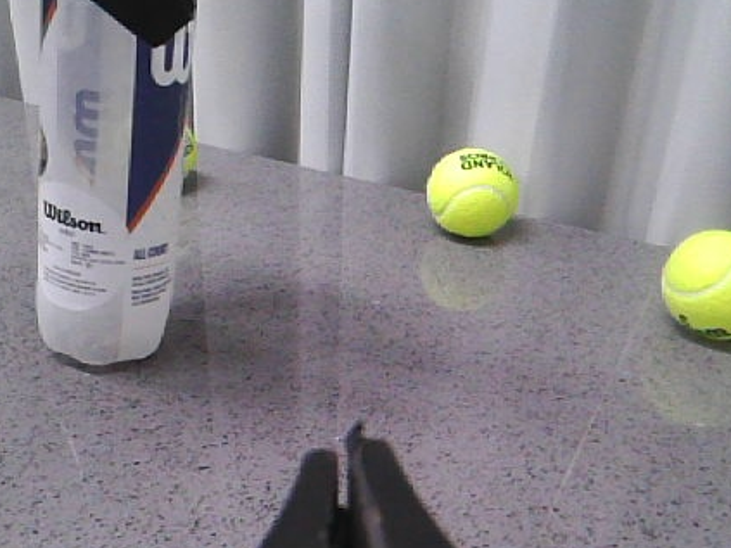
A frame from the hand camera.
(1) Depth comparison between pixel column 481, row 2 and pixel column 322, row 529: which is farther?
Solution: pixel column 481, row 2
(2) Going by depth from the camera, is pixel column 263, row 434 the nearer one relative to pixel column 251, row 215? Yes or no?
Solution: yes
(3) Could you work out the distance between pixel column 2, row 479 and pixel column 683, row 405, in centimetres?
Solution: 35.5 centimeters
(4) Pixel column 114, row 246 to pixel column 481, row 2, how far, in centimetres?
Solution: 39.3 centimeters
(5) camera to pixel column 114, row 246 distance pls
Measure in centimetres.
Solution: 41.3 centimeters
